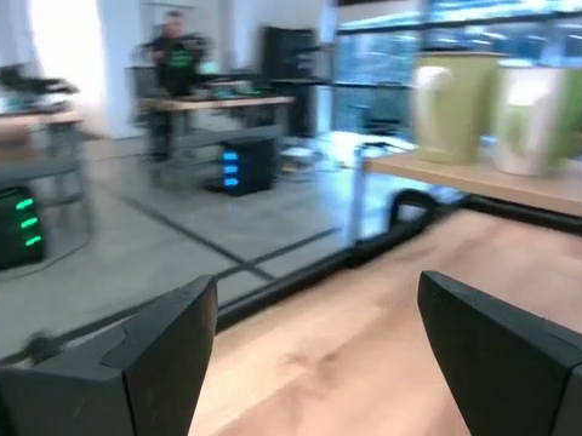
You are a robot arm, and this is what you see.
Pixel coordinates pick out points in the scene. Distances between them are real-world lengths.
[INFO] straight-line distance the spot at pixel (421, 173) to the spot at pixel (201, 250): 2.12 m
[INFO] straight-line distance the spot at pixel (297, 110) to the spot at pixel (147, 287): 2.64 m
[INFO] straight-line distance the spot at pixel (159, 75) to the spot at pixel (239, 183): 1.16 m
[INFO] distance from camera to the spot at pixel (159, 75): 3.34 m
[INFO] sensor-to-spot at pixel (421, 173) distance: 0.43 m
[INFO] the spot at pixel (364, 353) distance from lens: 0.36 m
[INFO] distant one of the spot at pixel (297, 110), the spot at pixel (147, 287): the spot at pixel (297, 110)
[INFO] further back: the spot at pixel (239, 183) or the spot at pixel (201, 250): the spot at pixel (239, 183)
